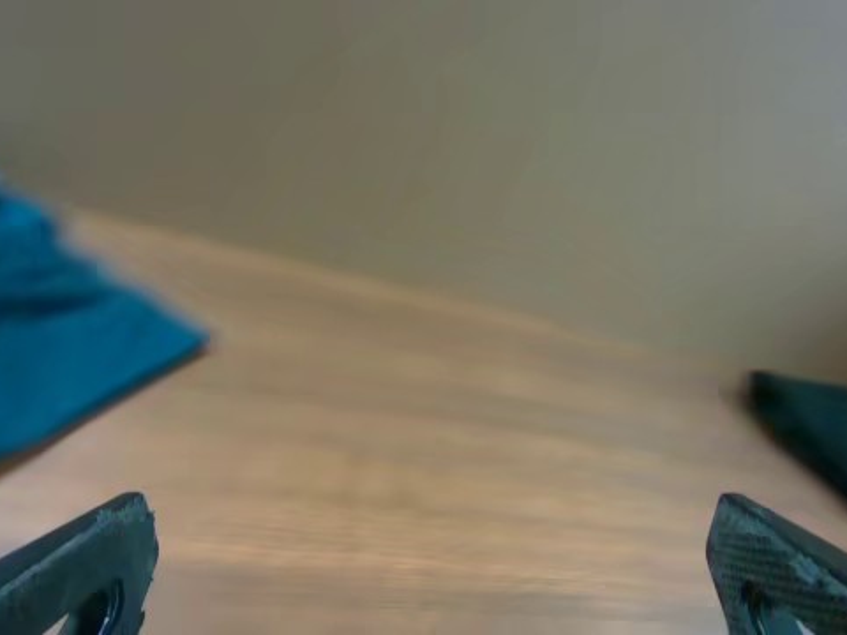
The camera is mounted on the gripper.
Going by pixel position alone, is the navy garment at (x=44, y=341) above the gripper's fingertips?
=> Yes.
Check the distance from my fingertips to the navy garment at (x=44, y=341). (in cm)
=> It measures 35.9 cm.
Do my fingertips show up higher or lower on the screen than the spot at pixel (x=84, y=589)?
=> The fingertips are higher in the image.
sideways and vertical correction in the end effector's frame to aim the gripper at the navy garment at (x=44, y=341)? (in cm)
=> Go 24.6 cm to the left and 9.7 cm down.
